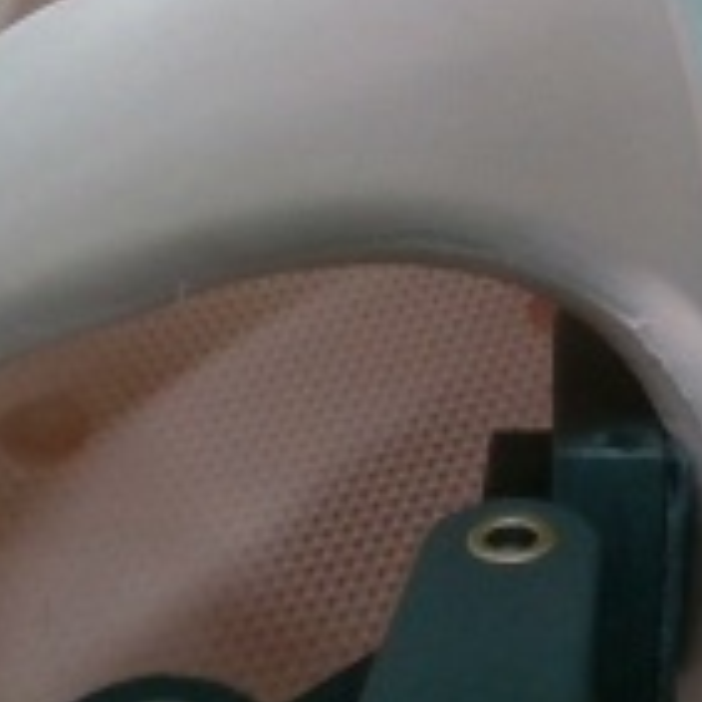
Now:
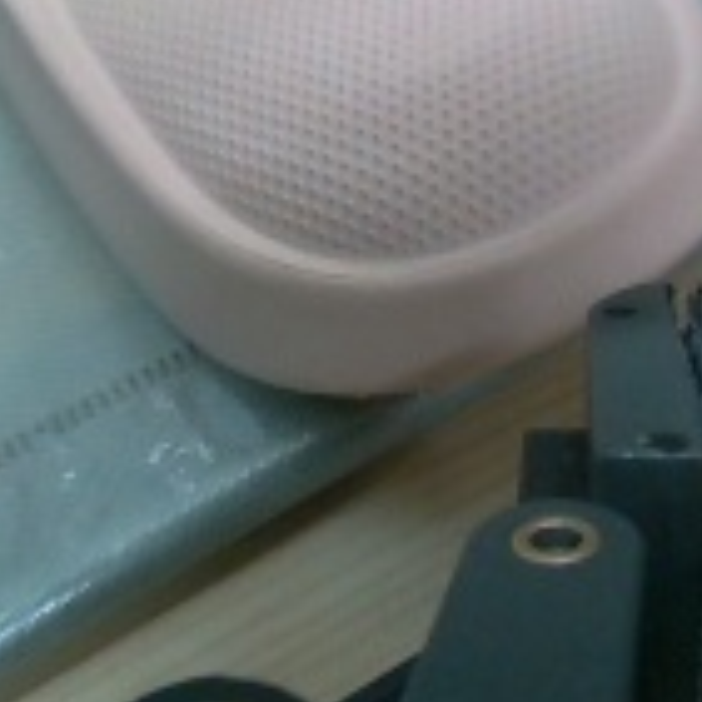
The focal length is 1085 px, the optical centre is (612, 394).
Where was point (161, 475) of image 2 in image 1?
out of view
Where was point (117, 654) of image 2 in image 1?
out of view
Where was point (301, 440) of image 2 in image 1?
hidden
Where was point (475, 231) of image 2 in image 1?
hidden
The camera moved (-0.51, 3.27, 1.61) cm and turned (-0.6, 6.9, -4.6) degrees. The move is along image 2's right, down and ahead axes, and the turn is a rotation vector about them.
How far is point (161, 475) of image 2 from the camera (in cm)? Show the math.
Same point in image 1: out of view, so can't triangulate
Estimated depth: about 14.3 cm
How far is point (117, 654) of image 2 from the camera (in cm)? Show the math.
Same point in image 1: out of view, so can't triangulate
Estimated depth: about 13.6 cm
